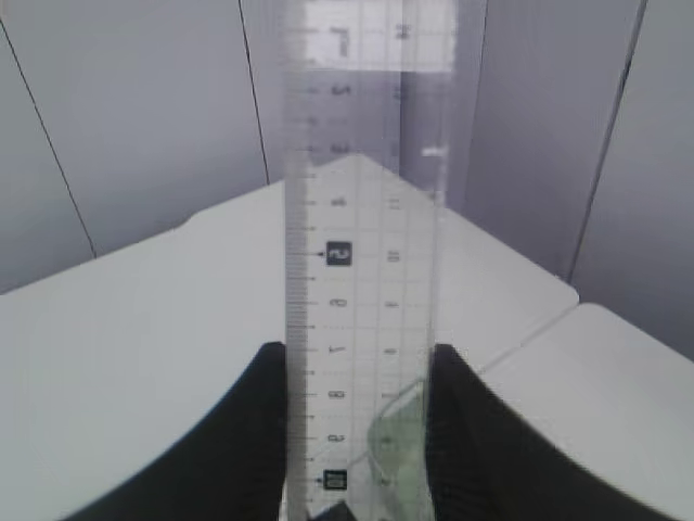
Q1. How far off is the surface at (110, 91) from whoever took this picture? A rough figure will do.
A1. Approximately 96 cm.

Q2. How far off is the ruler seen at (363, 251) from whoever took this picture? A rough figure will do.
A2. Approximately 11 cm.

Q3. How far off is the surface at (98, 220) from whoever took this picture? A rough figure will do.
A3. Approximately 108 cm.

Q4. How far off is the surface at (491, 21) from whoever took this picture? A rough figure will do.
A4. Approximately 108 cm.

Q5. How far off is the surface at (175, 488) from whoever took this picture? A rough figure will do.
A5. Approximately 7 cm.

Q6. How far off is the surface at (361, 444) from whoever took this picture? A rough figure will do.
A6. Approximately 12 cm.

